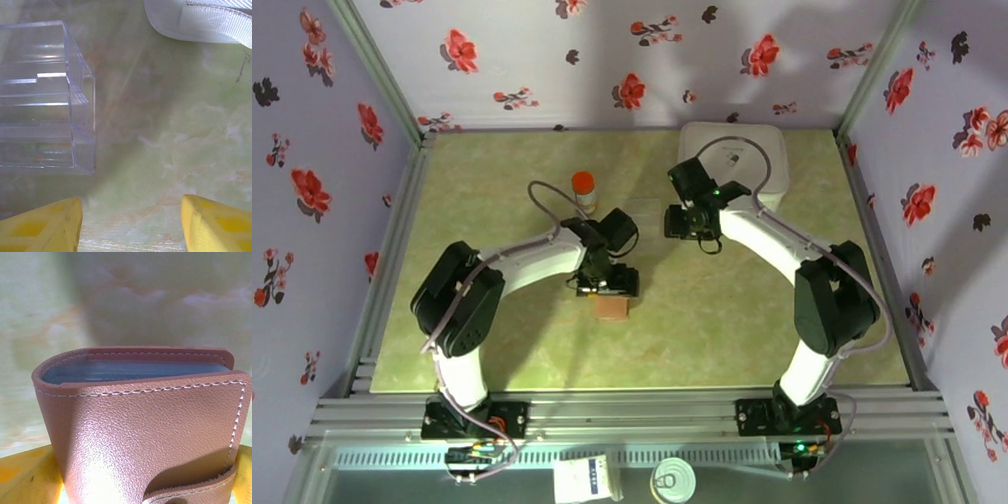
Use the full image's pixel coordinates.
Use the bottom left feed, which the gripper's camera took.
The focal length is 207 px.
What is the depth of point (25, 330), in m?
0.09
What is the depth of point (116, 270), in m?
0.09
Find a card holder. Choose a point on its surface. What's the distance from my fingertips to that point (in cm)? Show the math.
Where the fingertips would meet: pixel (146, 442), depth ≈ 9.5 cm
Card holder: pixel (144, 425), depth ≈ 6.4 cm
Forward = object depth - fingertip depth = 6.4 - 9.5 = -3.1 cm
Right of the fingertips ≈ -0.1 cm
Down from the fingertips ≈ -1.5 cm
Straight-line distance = sqrt(forward^2 + right^2 + down^2) = sqrt((-3.1)^2 + (-0.1)^2 + (-1.5)^2) = 3.4 cm
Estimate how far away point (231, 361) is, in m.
0.09
